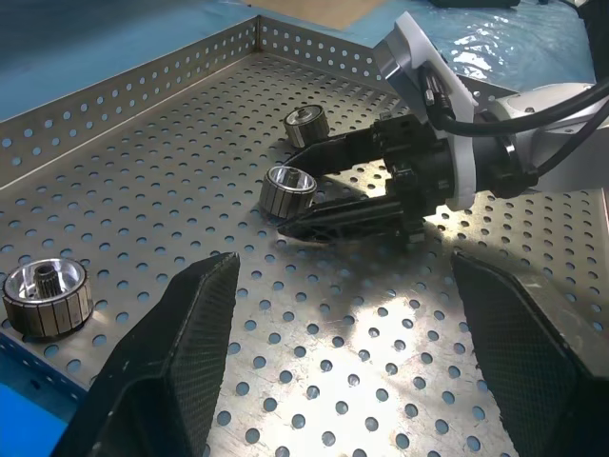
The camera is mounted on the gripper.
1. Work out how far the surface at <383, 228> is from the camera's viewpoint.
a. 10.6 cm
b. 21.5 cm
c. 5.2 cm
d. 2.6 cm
b.
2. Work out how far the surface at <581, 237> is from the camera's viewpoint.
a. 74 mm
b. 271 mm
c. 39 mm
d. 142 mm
b.
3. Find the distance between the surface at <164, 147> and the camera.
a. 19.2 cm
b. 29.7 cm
b.
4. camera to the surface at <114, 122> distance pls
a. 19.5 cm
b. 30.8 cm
b.
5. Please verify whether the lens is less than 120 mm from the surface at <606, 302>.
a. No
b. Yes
a.
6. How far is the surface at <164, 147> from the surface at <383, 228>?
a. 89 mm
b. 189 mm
b.
